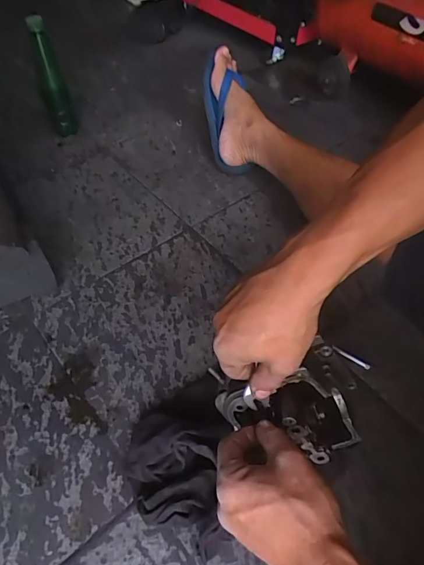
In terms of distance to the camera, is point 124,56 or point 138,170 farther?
point 124,56

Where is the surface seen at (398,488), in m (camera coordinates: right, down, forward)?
(0.217, 0.240, 0.464)

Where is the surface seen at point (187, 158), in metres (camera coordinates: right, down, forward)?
(-0.050, -0.258, 0.830)

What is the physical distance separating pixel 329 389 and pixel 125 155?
64.5cm

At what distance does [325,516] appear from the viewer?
27.3 centimetres

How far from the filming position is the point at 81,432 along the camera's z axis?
486 mm

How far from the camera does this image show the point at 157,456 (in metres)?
0.434

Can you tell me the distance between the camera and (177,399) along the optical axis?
503mm

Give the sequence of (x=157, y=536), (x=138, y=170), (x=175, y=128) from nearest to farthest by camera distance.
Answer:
(x=157, y=536)
(x=138, y=170)
(x=175, y=128)

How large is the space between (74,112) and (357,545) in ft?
3.080

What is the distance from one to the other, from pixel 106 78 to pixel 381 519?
3.612ft

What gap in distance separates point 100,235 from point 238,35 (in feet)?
2.697

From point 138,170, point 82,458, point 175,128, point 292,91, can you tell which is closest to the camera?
point 82,458

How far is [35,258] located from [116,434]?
25.0cm

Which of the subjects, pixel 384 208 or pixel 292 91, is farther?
pixel 292 91

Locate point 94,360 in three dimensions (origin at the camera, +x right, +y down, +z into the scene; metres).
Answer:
(-0.161, 0.107, 0.545)

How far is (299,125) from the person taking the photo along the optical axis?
96.8 centimetres

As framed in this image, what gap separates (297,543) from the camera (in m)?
0.267

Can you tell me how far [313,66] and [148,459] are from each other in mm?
1027

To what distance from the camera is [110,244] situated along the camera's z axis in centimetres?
67.8

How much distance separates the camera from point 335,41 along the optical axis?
904 mm

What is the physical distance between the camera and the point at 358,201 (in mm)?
268

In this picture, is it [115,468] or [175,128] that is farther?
[175,128]
